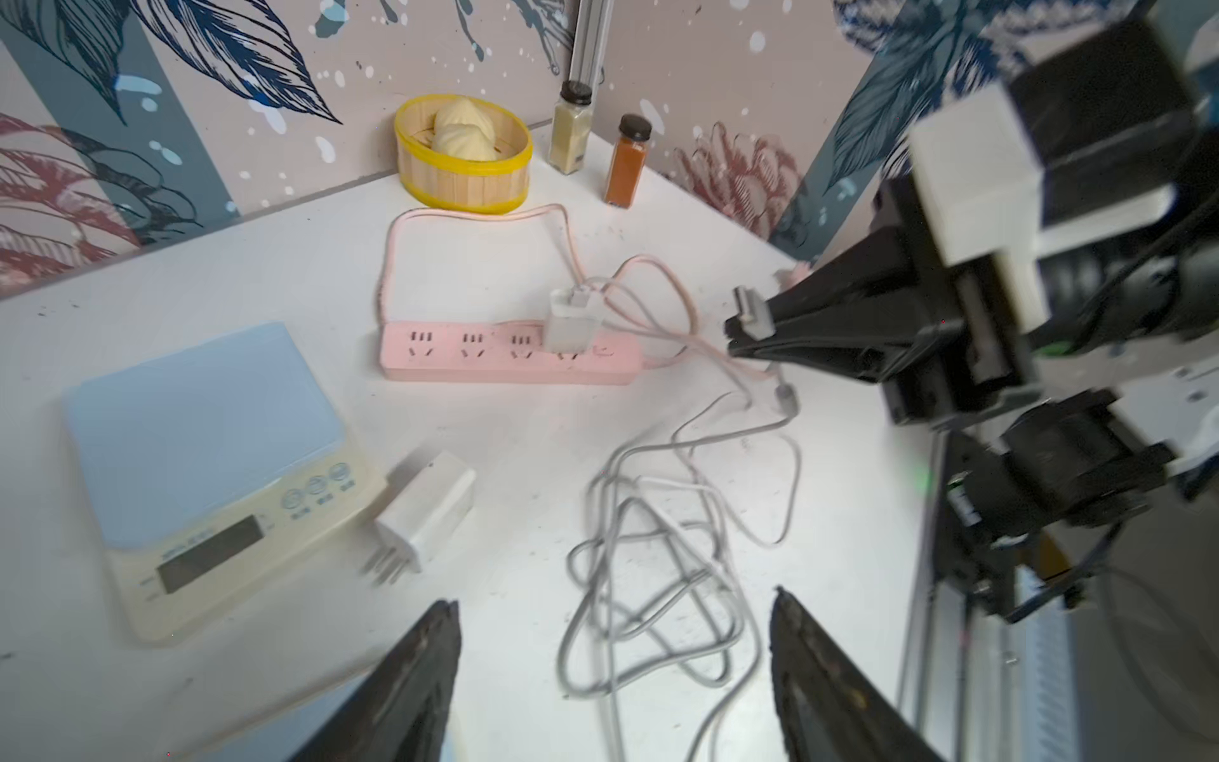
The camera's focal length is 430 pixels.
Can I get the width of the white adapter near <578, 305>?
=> about 4.7cm
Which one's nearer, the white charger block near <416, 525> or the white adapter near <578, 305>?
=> the white charger block
